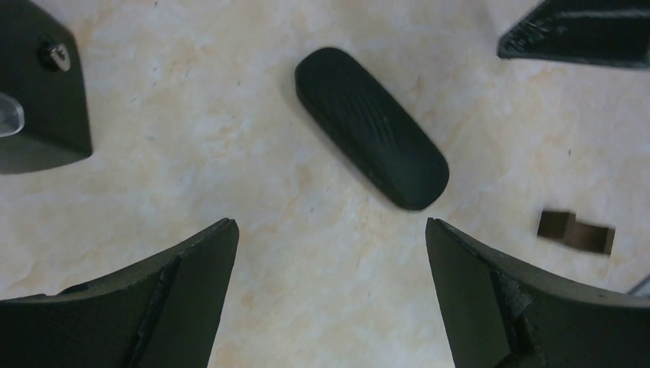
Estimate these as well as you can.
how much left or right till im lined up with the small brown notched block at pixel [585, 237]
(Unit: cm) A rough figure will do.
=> Looks like 26 centimetres to the right.
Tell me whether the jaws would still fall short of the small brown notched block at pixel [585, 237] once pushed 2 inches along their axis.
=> yes
